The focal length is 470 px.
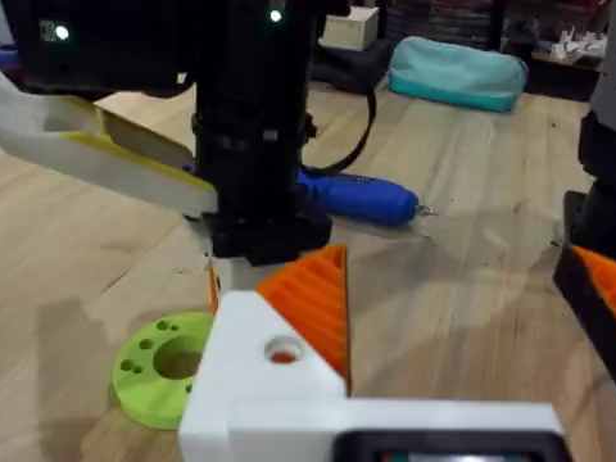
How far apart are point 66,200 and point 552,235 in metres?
0.527

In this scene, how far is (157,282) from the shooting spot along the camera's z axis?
42.0 cm

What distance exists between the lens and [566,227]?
48.2 centimetres

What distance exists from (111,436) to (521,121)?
730mm

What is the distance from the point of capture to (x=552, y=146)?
0.677 m

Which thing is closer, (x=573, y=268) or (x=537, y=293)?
(x=573, y=268)

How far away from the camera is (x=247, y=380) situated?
9.7 centimetres

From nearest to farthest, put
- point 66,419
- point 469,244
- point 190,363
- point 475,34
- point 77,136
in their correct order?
point 77,136, point 66,419, point 190,363, point 469,244, point 475,34

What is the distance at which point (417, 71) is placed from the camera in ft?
2.696

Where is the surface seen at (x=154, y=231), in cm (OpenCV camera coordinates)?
(-15.2, 0.1, 48.1)

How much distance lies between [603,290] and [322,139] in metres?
0.567

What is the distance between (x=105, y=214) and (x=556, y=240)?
47.6 centimetres

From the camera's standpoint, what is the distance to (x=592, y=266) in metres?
0.143

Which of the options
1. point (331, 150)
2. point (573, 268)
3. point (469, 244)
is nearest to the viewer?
point (573, 268)

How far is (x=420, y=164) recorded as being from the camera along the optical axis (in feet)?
2.020

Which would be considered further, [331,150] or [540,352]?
[331,150]

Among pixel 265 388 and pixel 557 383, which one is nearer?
pixel 265 388

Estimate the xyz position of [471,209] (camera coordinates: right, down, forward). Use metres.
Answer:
(0.190, -0.025, 0.528)

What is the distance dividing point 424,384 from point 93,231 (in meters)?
0.348

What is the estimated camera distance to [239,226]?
238 millimetres

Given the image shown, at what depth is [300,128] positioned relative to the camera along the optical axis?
0.804 feet

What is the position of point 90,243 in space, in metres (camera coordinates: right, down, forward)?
(-0.207, 0.012, 0.463)
